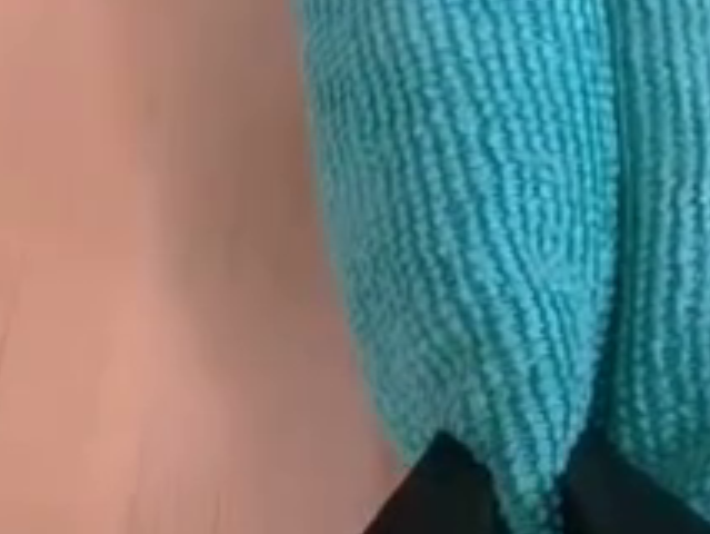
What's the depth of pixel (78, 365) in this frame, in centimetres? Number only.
12.6
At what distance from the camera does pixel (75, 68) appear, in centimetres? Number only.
14.3
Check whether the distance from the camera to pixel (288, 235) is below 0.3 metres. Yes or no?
Yes
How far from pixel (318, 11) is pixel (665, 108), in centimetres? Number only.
4.0
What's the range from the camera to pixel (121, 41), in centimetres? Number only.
14.3
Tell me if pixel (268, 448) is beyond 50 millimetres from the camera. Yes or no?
Yes
